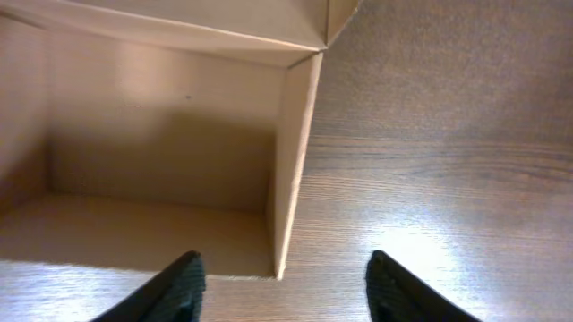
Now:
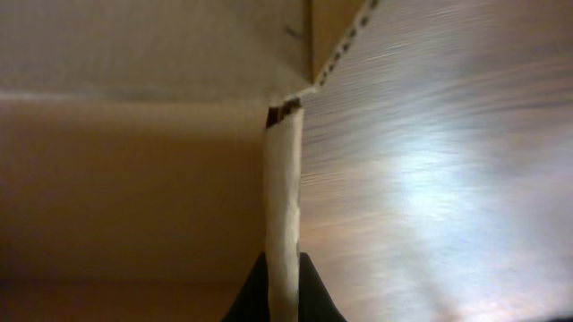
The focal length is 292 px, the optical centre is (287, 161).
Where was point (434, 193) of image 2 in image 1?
[466, 226]
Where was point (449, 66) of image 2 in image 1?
[490, 133]
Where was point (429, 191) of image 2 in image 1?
[462, 224]
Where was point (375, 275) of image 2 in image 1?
hidden
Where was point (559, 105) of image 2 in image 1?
[552, 180]
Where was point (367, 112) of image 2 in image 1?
[436, 148]
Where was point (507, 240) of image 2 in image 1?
[511, 290]
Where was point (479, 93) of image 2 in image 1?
[505, 156]
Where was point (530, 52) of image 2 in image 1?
[537, 138]
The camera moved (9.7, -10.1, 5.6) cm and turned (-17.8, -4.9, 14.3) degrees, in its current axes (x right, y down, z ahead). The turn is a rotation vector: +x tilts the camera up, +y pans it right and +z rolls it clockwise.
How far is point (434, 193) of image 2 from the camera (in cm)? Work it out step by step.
Same point in image 1: (466, 226)
Lens distortion: small
Without the rotation = (466, 226) rotated by (17.8, 4.9, -14.3) degrees = (503, 84)
Disparity in y = 84 - 193 = -109 px
Pixels from centre = 84 - 161 = -77 px
Depth = (focal length · move down - pixels from centre · move ahead) / disparity = (292 · (-10.1) - (-77) · 5.6) / (-109) = (-2949.2 - (-431.2)) / (-109) = -2518 / (-109) = 23.1 cm
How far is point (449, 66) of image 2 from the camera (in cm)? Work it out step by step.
Same point in image 1: (490, 133)
Lens distortion: small
Without the rotation = (490, 133) rotated by (17.8, 4.9, -14.3) degrees = (528, -35)
Disparity in y = -35 - 66 = -101 px
Pixels from centre = -35 - 161 = -196 px
Depth = (focal length · move down - pixels from centre · move ahead) / disparity = (292 · (-10.1) - (-196) · 5.6) / (-101) = (-2949.2 - (-1097.6)) / (-101) = -1851.6 / (-101) = 18.3 cm
